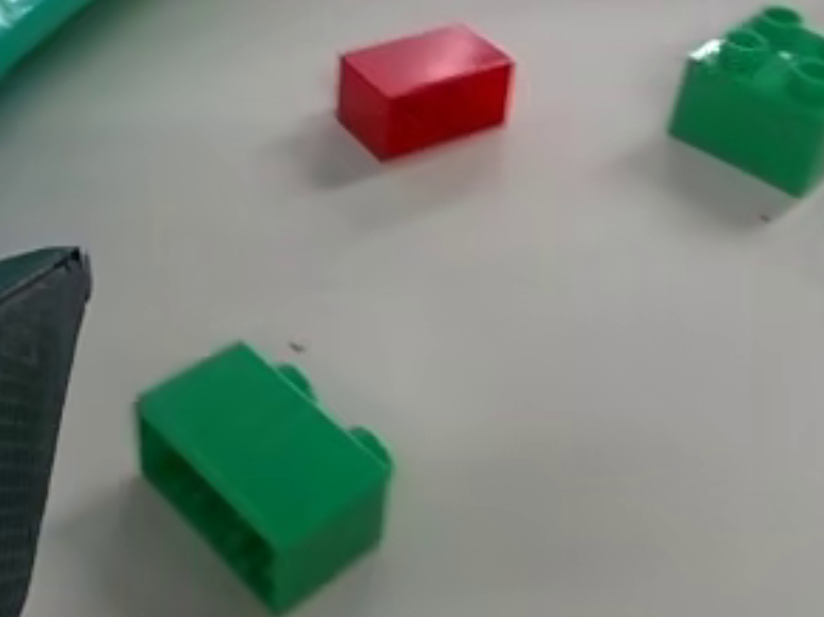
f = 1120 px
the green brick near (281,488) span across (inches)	0.9
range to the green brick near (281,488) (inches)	5.5
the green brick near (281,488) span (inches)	1.4
